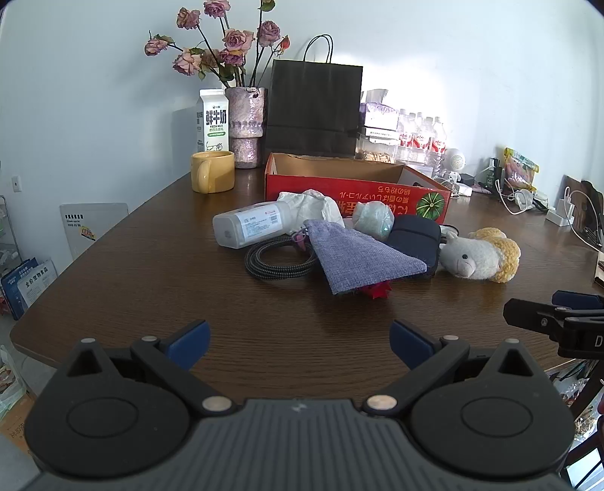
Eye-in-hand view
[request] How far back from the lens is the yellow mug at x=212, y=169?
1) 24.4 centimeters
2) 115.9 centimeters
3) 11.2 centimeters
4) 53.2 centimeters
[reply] 4
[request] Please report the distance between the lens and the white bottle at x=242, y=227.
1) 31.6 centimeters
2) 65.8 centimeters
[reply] 1
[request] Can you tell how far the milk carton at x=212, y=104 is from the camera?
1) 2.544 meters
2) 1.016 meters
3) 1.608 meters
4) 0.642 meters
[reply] 4
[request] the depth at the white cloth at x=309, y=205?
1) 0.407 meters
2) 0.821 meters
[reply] 1
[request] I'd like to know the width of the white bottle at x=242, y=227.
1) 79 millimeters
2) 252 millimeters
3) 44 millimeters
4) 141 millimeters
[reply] 3
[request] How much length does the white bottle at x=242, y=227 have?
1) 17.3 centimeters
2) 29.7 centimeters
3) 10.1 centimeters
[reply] 3
